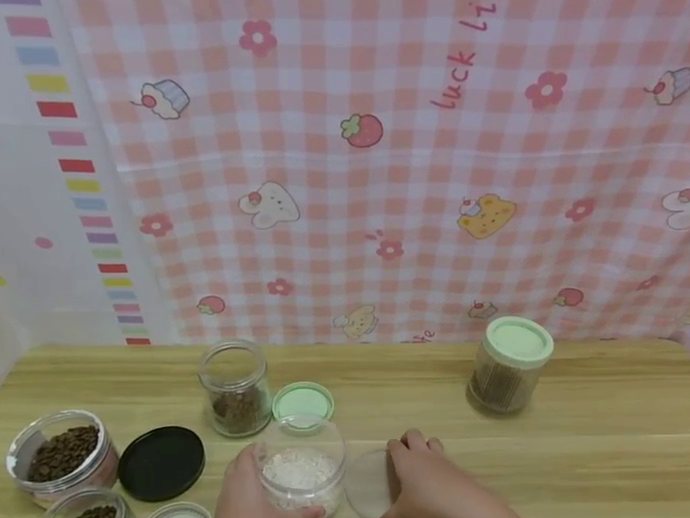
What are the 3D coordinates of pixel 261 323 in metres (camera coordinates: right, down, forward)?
(-0.121, 0.104, 0.720)

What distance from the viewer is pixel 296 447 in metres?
0.60

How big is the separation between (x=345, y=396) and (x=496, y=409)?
194 millimetres

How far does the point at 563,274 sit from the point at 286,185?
39.3 cm

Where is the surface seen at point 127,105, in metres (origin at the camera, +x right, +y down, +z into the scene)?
(-0.210, -0.164, 0.484)

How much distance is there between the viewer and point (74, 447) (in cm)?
57.1

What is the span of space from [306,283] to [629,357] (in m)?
0.50

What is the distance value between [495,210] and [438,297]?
0.17 metres

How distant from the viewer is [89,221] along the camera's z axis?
0.59 m

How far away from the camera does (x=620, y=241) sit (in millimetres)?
648

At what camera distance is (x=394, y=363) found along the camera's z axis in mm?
727

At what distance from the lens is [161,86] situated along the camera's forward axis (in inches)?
18.76

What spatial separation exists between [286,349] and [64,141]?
1.351ft

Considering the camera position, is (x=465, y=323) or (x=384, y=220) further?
(x=465, y=323)

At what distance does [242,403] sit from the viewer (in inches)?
24.72

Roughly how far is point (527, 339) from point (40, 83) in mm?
599

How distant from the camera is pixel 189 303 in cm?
69.2

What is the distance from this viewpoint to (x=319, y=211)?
59.2cm

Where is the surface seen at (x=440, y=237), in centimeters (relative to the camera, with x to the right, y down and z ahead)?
(12.0, -3.0, 62.5)

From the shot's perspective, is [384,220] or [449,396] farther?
[449,396]

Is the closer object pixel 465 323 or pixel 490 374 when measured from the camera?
pixel 490 374
